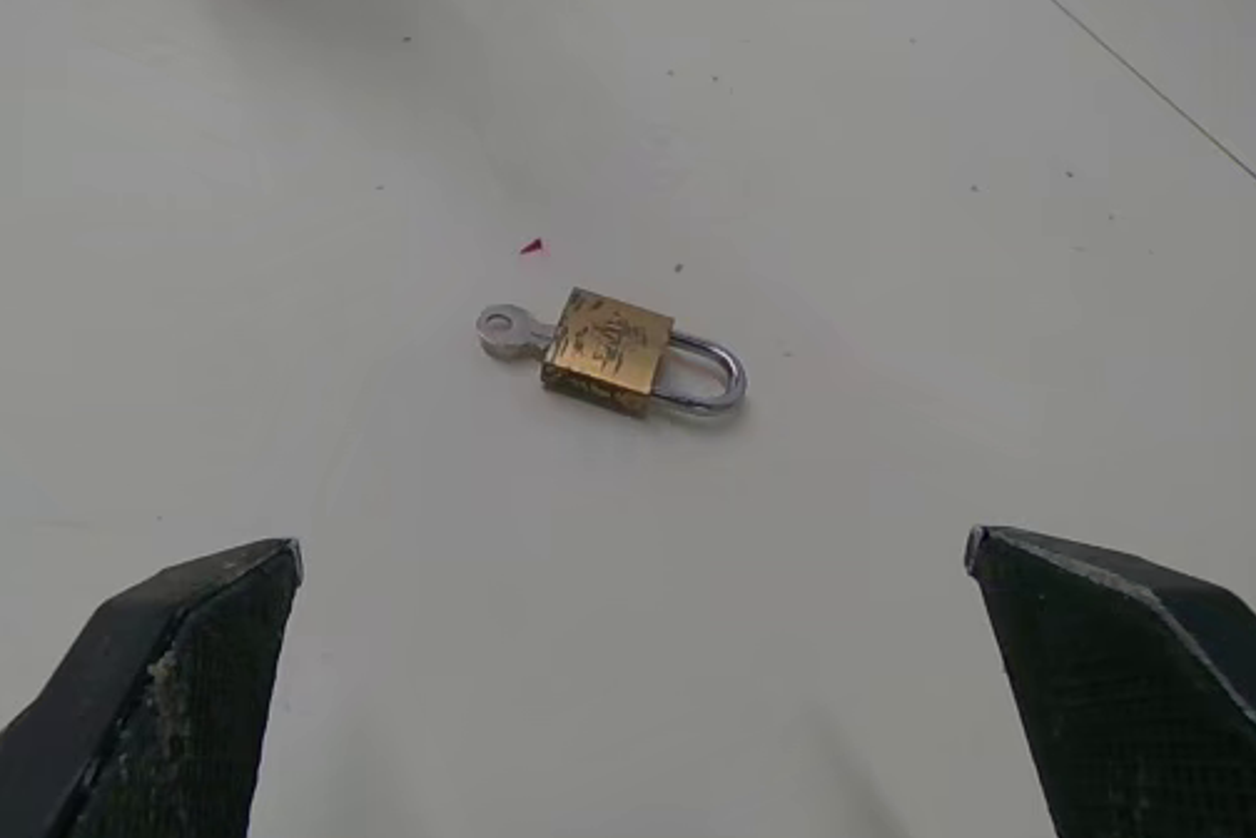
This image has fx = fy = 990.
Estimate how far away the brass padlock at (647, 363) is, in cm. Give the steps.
True size: about 5.9 cm
Endpoints: (483, 312), (744, 394)
Apparent size = sqrt((744 - 483)^2 + (394 - 312)^2) = 274 px
Depth = focal length * true size / apparent size = 990 * 5.9 / 274 = 21.3 cm
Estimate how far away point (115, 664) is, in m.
0.069
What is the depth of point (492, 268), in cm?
22.4
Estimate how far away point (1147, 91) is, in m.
0.322
